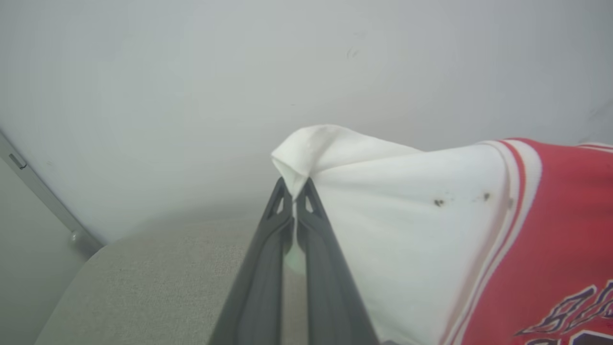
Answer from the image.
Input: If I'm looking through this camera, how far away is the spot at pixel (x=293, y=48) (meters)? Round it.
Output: About 0.40 m.
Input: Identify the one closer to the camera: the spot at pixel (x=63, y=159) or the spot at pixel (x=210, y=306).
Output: The spot at pixel (x=210, y=306) is closer.
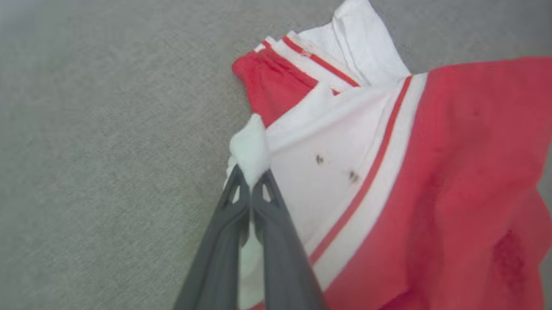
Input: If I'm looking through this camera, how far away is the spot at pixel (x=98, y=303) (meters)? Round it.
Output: About 0.14 m.
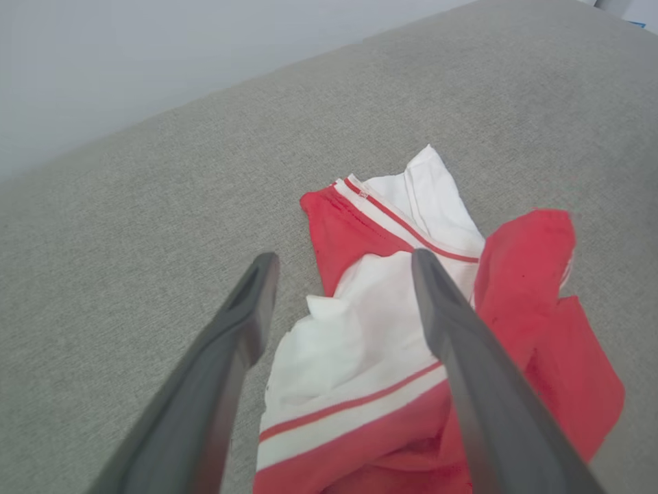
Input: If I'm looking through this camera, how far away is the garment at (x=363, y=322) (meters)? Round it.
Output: About 0.18 m.
